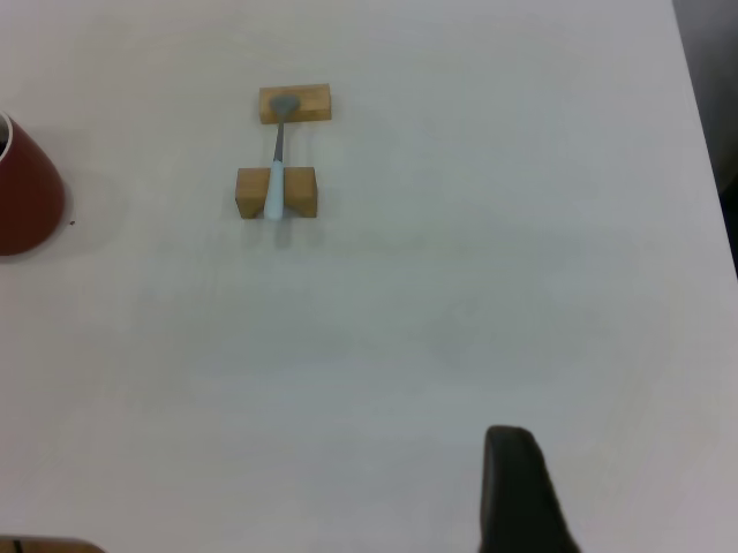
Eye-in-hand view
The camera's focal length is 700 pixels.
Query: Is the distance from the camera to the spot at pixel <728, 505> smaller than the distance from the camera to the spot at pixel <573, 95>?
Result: yes
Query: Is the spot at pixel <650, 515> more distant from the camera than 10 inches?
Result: yes
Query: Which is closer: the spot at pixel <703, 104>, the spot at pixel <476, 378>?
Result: the spot at pixel <476, 378>
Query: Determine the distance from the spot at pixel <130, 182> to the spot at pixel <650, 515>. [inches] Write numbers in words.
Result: nineteen inches
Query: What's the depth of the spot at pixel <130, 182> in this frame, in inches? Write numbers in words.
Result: twenty-four inches
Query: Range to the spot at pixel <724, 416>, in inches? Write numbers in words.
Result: twenty inches
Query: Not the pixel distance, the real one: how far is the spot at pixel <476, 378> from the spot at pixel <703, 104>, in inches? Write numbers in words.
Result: twenty-six inches
